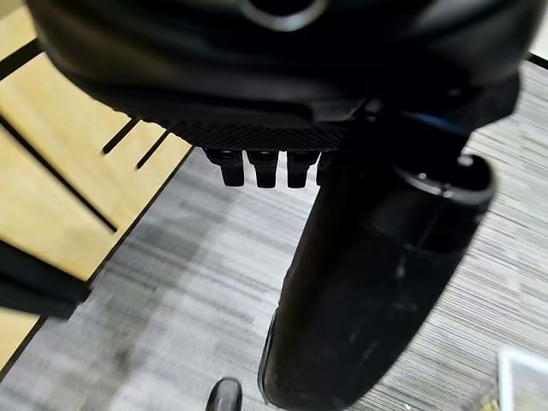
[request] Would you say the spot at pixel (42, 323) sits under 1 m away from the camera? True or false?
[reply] true
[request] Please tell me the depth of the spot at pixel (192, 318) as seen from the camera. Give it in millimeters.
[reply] 633 mm
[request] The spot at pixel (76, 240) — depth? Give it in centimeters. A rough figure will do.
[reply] 48 cm
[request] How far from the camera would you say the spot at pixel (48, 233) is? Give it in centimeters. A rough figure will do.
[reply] 42 cm
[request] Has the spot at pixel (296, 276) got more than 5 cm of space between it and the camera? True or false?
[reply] true
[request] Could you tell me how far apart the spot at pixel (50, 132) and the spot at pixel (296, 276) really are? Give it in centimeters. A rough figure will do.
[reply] 45 cm
